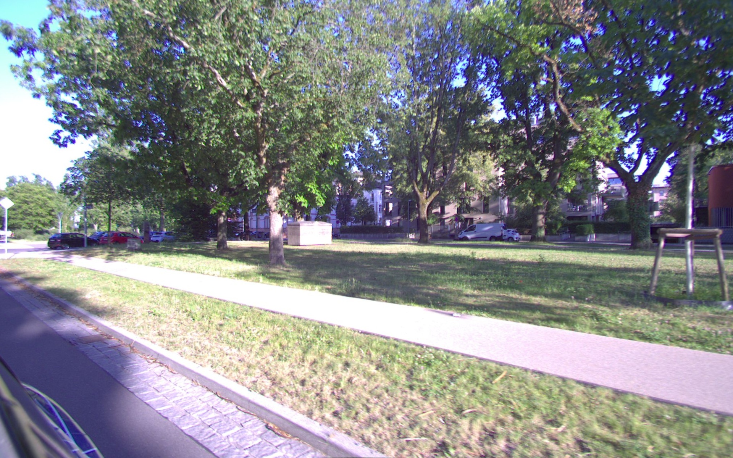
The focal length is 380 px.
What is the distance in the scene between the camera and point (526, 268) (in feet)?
36.5

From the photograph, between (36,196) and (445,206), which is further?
(36,196)

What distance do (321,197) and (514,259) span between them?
1908 centimetres

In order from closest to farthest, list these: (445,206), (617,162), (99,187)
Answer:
1. (617,162)
2. (99,187)
3. (445,206)

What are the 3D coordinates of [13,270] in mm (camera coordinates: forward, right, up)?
(14107, -12867, -1537)

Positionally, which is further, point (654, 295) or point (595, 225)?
point (595, 225)

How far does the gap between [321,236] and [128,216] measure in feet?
137

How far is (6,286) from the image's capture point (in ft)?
35.5

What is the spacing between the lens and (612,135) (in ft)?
55.0

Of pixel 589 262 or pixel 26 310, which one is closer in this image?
pixel 26 310

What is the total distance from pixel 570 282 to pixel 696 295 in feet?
7.65

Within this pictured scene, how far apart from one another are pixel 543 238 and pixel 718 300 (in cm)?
2409

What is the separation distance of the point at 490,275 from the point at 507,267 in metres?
2.87

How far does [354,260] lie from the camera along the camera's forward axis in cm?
1476

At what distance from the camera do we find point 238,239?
37.8 metres

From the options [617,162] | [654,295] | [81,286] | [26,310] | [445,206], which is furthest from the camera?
[445,206]

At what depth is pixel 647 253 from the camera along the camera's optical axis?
15842mm

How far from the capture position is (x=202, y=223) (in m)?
40.0

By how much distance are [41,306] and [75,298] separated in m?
0.57

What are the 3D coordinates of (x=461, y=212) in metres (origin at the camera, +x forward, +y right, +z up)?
(56.22, 14.92, 2.17)

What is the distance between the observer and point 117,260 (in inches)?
694

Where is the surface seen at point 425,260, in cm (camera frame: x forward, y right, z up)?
(1375, 235, -117)

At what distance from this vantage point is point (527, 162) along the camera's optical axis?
29739 millimetres
